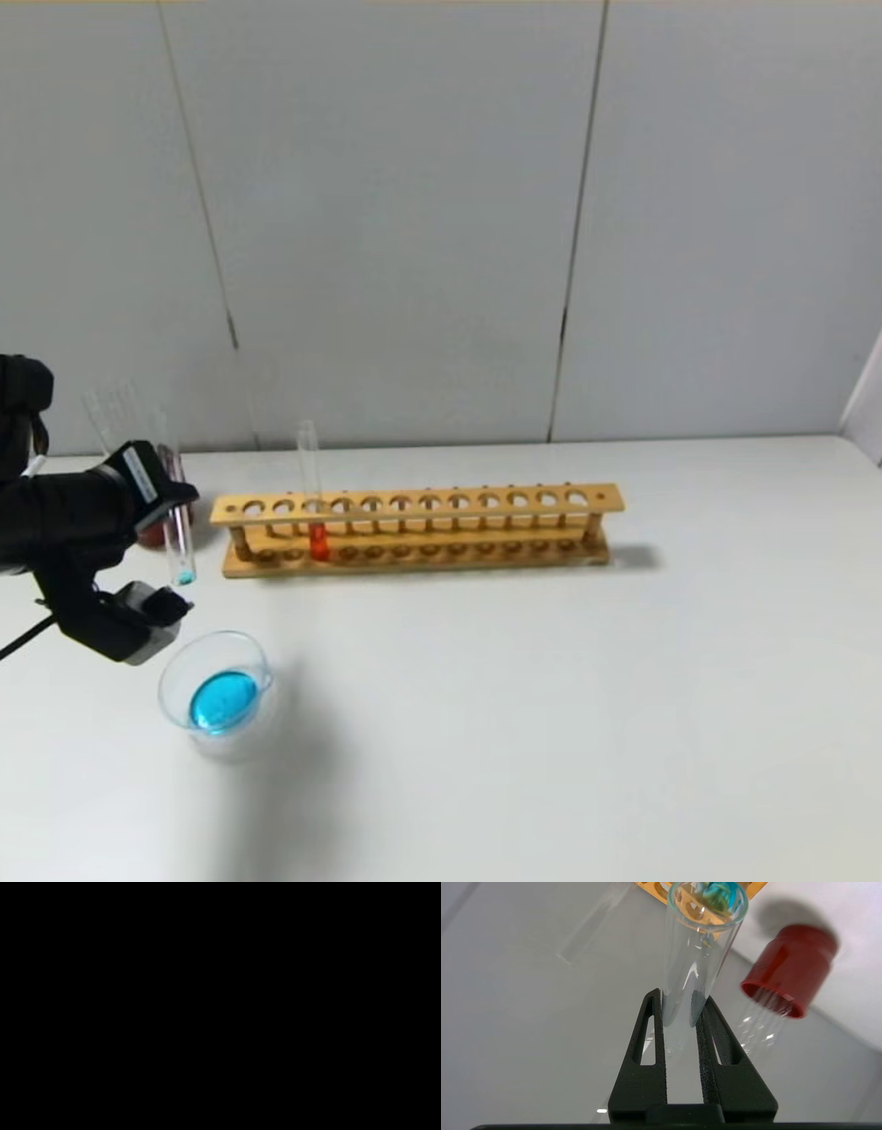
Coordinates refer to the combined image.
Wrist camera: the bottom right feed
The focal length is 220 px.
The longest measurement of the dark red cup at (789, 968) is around 11.2cm.
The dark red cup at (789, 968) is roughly 7.4cm across.
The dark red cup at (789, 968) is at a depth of 24.1cm.
